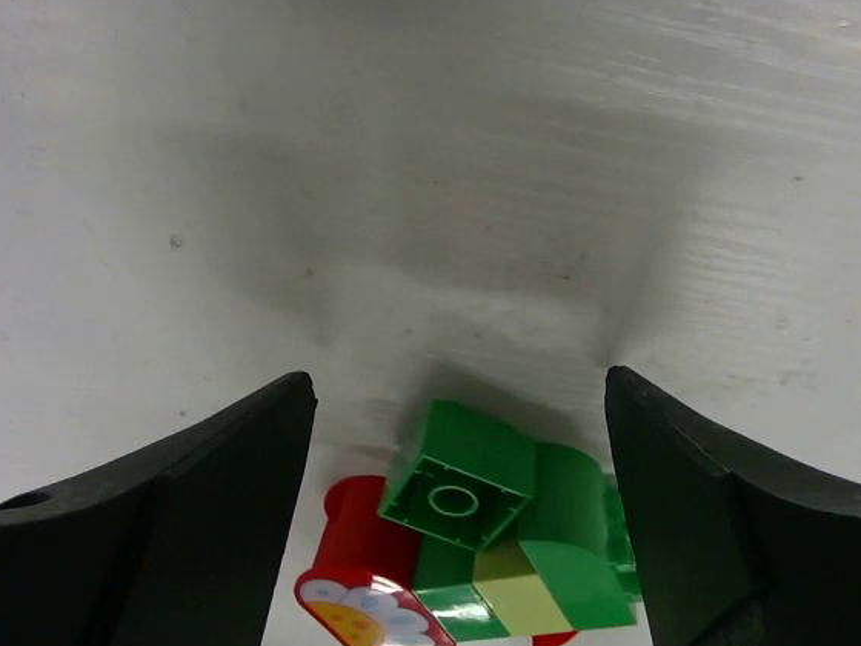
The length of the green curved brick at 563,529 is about 55 millimetres.
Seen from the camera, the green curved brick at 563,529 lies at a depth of 154 millimetres.
